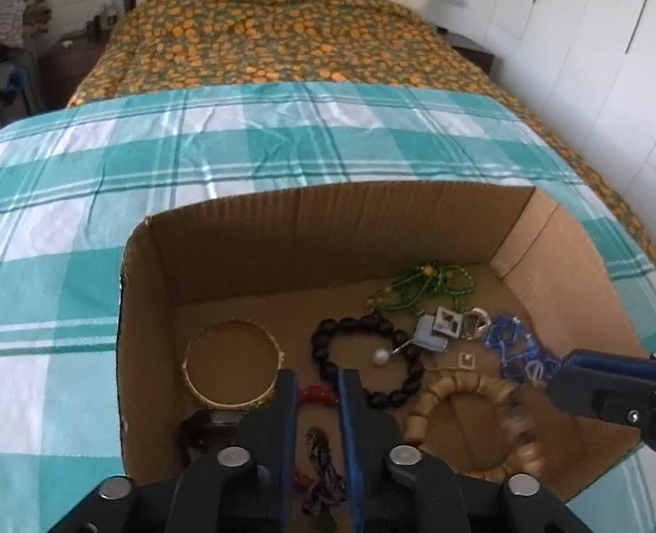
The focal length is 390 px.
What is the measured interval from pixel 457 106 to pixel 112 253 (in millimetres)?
544

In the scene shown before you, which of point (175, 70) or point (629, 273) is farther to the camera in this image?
point (175, 70)

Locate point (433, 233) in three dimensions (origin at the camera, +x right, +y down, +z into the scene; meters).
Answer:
(0.076, -0.024, 0.270)

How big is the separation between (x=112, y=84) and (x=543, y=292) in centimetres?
139.7

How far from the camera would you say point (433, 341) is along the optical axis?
0.254 m

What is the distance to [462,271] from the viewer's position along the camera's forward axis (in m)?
0.291

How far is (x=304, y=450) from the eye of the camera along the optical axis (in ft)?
0.663

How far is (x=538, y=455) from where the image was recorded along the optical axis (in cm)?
19.5

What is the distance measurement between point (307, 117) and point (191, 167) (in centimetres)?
16.8

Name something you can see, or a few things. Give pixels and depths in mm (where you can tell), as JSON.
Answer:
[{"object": "dark bead bracelet", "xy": [335, 331]}, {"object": "checked cloth", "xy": [66, 181], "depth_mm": 334}, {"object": "green necklace", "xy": [430, 281]}, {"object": "orange floral quilt", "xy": [286, 32], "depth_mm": 1525}, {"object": "gold bangle", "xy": [229, 328]}, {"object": "open cardboard box", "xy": [254, 238], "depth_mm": 224}]

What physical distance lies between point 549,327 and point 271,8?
1.880m

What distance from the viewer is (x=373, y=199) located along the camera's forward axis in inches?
9.07

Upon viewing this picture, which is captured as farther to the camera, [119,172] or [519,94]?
[519,94]

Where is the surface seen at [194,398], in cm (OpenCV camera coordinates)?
(-8.0, 7.9, 21.2)

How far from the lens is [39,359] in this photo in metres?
0.211

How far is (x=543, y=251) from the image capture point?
0.273 metres

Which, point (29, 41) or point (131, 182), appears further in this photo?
point (29, 41)

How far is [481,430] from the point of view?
22.3 cm
